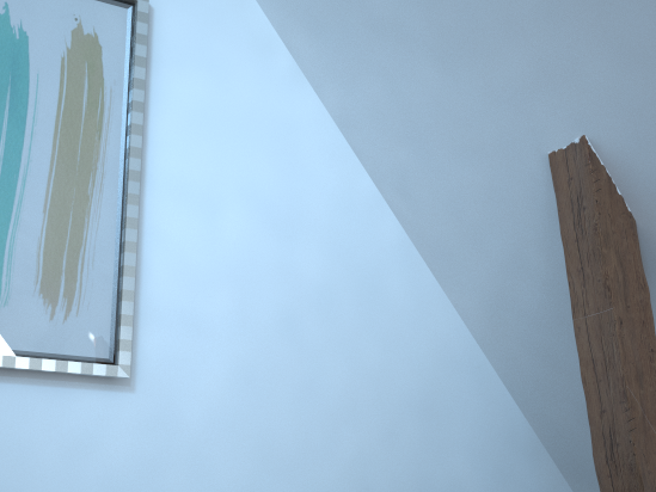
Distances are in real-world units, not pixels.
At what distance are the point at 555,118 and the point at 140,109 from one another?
121 cm

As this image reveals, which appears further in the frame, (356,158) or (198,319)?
(356,158)

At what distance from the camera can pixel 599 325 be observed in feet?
9.39

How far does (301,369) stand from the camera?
10.9 feet

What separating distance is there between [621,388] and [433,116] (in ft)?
3.31

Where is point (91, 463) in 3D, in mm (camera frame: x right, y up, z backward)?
(-657, -605, -2907)

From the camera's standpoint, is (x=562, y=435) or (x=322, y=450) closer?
(x=322, y=450)

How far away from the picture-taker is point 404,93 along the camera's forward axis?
3.29m

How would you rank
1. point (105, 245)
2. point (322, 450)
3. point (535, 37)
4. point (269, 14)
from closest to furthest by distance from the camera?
point (535, 37) → point (105, 245) → point (322, 450) → point (269, 14)

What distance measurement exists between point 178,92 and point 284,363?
906mm

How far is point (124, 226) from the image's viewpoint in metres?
3.08

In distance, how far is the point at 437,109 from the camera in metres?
3.23

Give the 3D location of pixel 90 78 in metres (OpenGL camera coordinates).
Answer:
(-0.70, 0.49, -3.12)

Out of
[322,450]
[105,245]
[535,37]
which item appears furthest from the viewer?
[322,450]

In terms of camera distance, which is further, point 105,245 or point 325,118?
point 325,118

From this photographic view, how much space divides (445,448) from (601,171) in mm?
1152

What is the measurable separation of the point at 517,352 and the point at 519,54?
3.70 ft

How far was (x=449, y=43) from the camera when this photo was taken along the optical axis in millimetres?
3058

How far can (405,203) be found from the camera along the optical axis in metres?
3.58

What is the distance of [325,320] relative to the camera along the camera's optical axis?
3.41 metres

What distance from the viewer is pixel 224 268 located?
10.7ft

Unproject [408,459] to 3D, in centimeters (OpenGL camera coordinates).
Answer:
(26, -70, -346)

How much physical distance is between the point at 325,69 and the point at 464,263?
0.78 m
